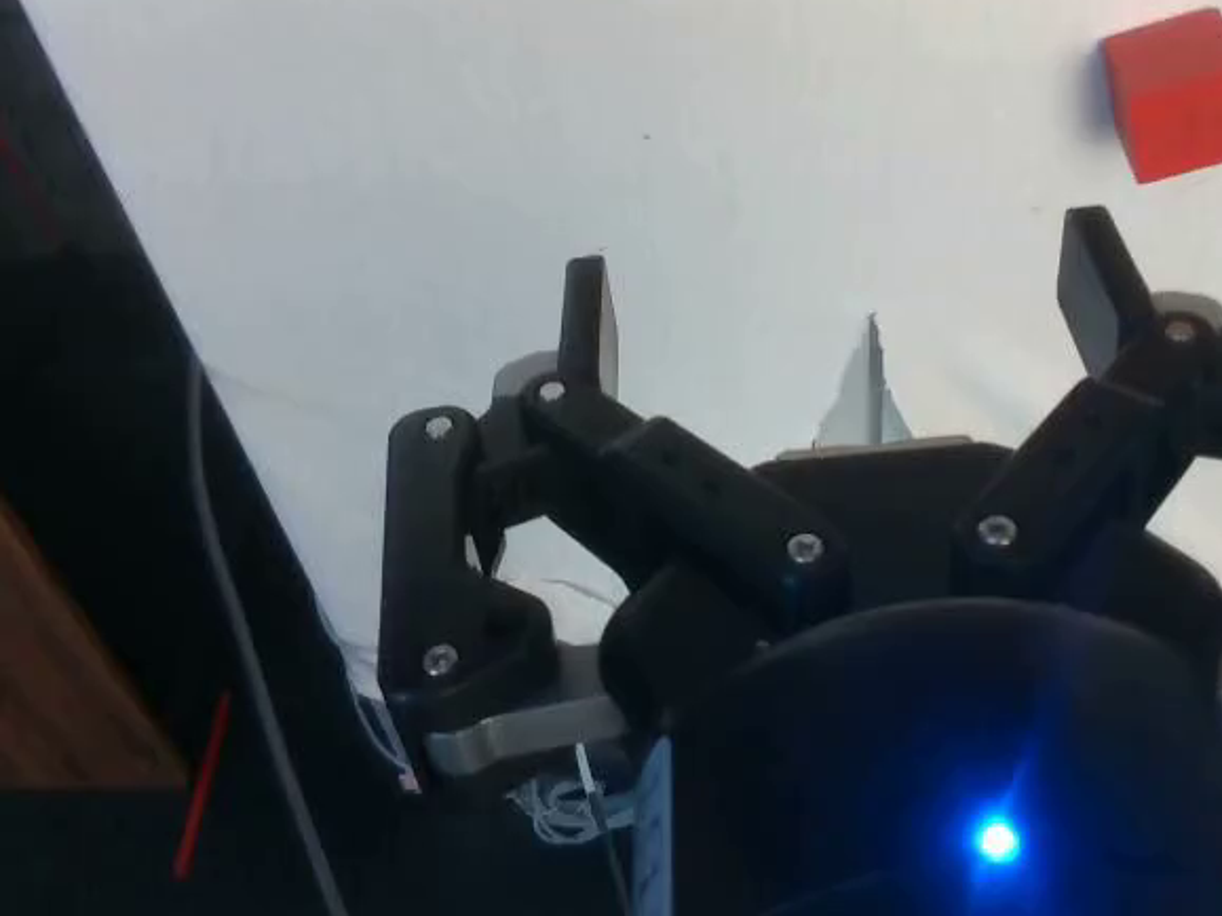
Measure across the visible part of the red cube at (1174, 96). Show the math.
True size ≈ 6.6 cm
Edges: (1155, 22), (1194, 168)
Apparent size = √((1194 - 1155)² + (168 - 22)²) = 151 px
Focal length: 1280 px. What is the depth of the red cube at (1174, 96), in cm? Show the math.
Distance from the camera = focal length · true size / apparent size = 1280 · 6.6 / 151 = 55.9 cm
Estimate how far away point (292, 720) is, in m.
1.173
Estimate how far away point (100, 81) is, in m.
0.596
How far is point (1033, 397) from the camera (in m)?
0.734
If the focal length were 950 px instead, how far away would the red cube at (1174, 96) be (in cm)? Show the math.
Distance from the camera = focal length · true size / apparent size = 950 · 6.6 / 151 = 41.5 cm
